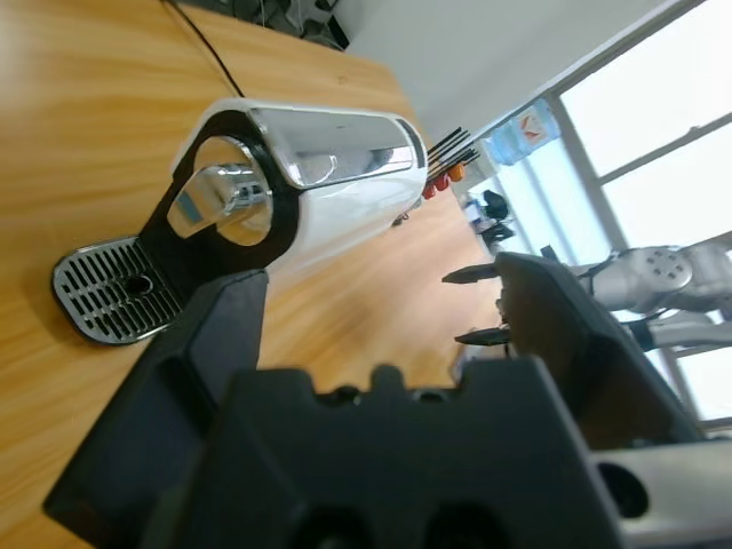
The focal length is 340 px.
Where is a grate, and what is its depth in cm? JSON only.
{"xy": [118, 300], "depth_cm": 26.7}
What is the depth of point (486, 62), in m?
1.984
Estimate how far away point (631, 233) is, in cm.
204.7
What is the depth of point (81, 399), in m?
0.247
